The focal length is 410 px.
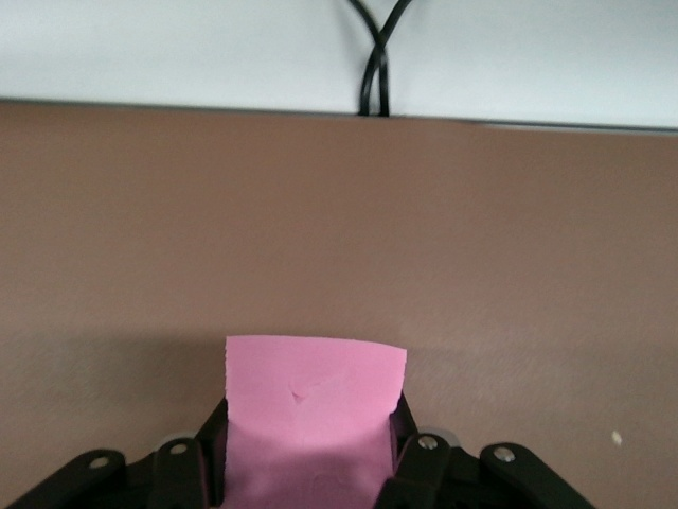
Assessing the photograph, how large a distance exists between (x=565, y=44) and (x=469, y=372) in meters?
0.22

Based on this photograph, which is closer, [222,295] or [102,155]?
[222,295]

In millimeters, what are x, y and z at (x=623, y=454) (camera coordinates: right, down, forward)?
(128, 90, 185)

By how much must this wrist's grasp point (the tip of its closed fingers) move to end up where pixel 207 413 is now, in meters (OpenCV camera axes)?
(-0.051, 0.012, 0.024)

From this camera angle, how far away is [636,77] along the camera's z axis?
0.827 feet

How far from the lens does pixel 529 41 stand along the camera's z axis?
0.845ft

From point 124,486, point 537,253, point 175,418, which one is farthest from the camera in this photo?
point 537,253

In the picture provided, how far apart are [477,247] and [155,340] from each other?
0.17 meters

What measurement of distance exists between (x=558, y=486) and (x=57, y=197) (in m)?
0.25

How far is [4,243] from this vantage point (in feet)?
0.69

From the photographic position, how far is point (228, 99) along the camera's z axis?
24.1cm

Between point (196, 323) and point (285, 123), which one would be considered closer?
point (196, 323)

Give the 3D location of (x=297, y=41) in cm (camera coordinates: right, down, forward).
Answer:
(-2.8, -13.4, 25.5)

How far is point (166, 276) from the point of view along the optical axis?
0.20 metres

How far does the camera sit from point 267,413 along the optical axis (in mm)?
127

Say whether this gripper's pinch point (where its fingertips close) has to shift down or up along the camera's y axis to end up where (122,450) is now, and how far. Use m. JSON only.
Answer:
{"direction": "down", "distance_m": 0.028}

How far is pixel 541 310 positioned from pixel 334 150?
0.446ft

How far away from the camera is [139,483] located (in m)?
0.10

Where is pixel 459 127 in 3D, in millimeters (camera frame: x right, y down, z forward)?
(66, -72, 230)

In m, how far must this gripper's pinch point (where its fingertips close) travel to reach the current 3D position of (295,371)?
0.04

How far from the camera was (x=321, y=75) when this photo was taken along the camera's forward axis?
0.815 feet

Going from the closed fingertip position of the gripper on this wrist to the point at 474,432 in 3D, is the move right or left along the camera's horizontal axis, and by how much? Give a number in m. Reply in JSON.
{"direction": "right", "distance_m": 0.072}

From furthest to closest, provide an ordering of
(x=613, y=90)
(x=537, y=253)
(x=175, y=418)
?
(x=613, y=90) → (x=537, y=253) → (x=175, y=418)

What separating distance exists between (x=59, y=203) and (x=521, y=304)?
24.5 centimetres

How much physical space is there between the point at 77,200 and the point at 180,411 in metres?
0.12

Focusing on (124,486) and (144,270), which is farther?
(144,270)

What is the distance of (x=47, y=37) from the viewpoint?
0.25m
